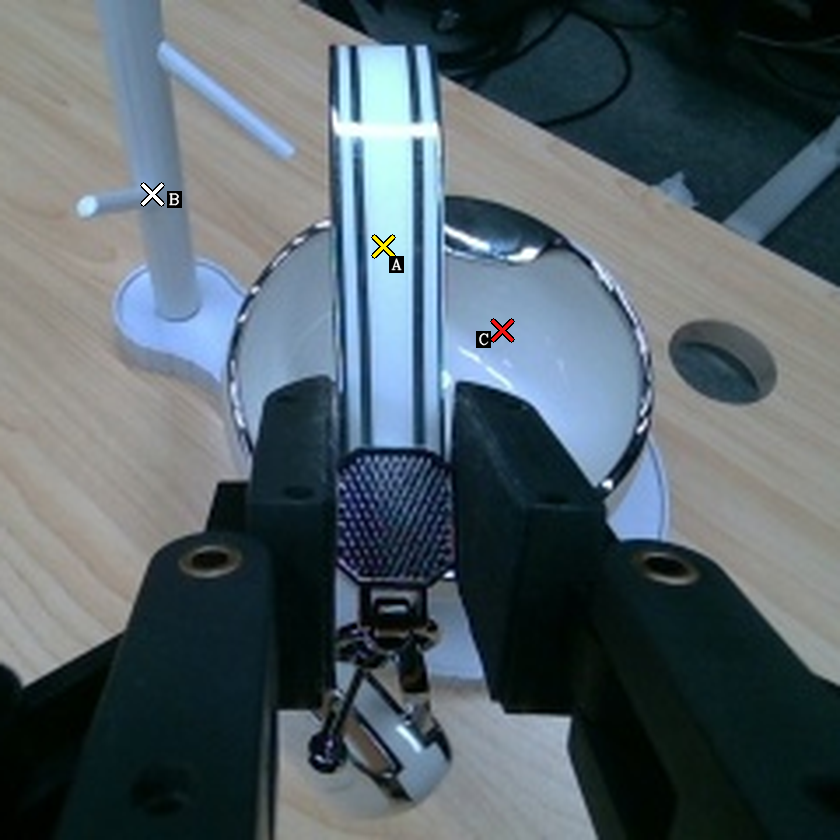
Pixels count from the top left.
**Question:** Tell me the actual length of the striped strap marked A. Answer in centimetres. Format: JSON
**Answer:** {"answer_cm": 5.7}

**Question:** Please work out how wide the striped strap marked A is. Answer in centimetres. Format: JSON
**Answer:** {"answer_cm": 1.5}

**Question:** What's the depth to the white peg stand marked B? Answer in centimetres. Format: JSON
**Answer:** {"answer_cm": 28.0}

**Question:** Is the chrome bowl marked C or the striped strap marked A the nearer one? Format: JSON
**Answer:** {"answer": "striped strap"}

